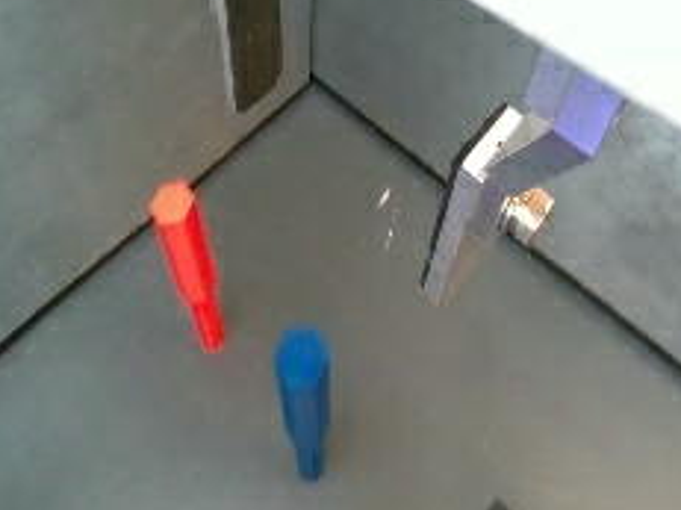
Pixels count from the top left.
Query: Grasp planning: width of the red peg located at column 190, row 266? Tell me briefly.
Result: The red peg located at column 190, row 266: about 0.02 m.
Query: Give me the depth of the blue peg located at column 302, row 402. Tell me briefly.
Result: 0.20 m or so.
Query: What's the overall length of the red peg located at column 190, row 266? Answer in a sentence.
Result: It's about 0.10 m long.
